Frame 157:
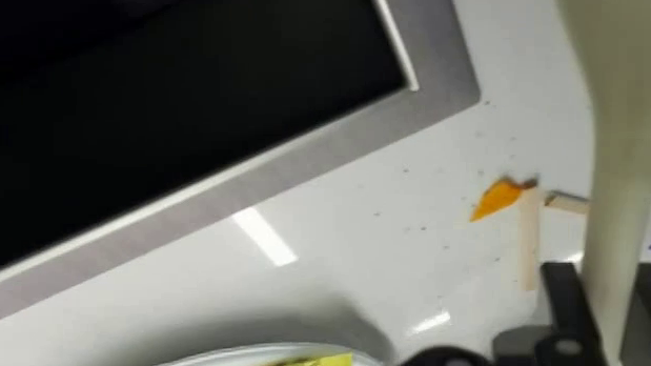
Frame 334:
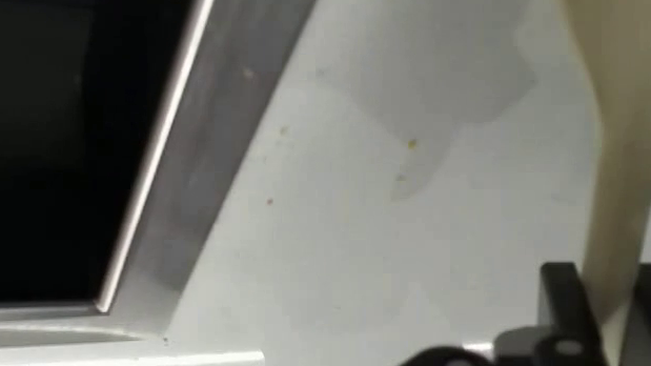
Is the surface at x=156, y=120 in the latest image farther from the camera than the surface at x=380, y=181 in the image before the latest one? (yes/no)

No

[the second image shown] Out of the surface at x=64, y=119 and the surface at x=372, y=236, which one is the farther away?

The surface at x=372, y=236

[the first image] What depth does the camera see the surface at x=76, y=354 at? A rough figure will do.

278 millimetres

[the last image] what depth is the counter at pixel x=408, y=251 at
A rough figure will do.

211 millimetres

